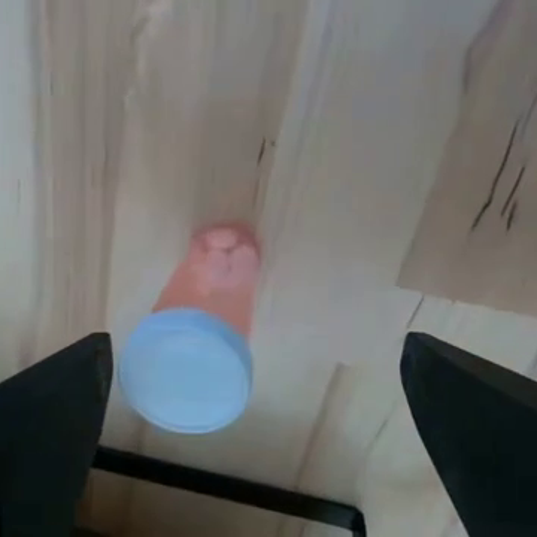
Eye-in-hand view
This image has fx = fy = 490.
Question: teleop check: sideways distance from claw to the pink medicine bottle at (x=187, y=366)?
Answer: 1.4 centimeters to the left

